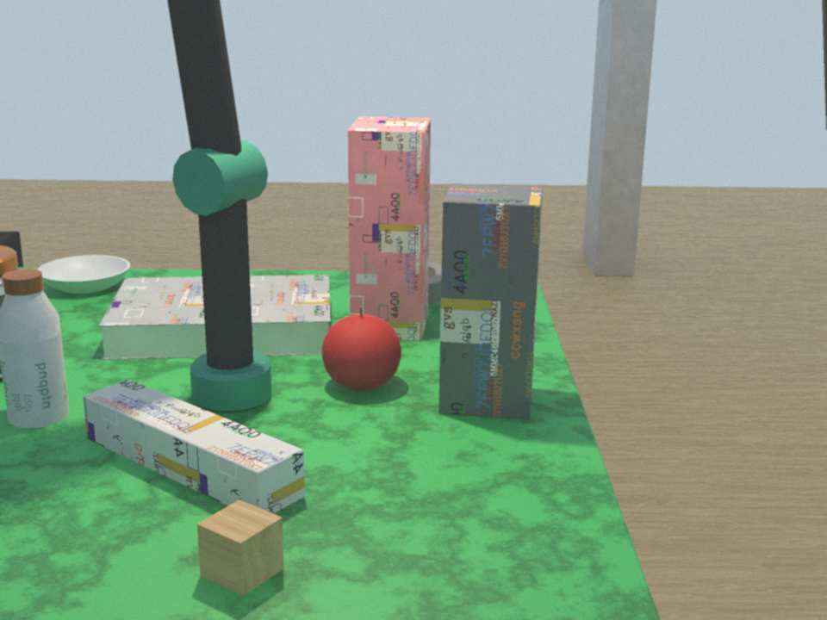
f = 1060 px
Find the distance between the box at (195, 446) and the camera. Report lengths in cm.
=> 75.2
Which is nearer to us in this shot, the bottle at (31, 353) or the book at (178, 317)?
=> bottle
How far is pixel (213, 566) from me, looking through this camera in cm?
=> 65.5
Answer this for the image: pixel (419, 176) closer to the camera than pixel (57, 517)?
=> no
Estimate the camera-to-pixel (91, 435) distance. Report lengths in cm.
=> 83.6
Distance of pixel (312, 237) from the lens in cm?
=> 443.5
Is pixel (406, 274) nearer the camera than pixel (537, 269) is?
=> no
